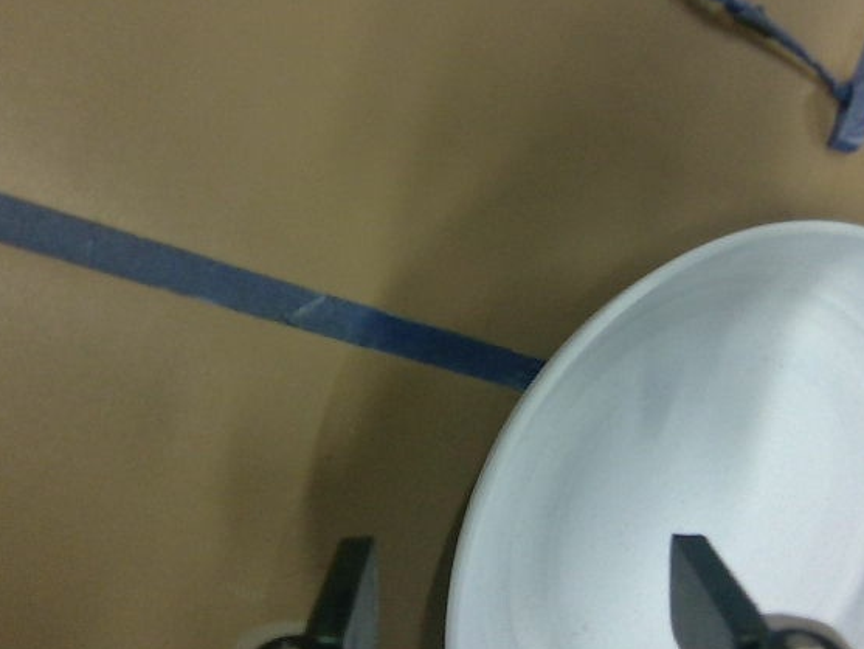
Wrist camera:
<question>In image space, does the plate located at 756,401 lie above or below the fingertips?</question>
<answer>above</answer>
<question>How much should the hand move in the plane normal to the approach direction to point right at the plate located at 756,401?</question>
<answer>right by 8.3 centimeters; up by 2.0 centimeters</answer>
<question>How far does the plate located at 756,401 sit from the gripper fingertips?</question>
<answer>11.4 centimeters</answer>
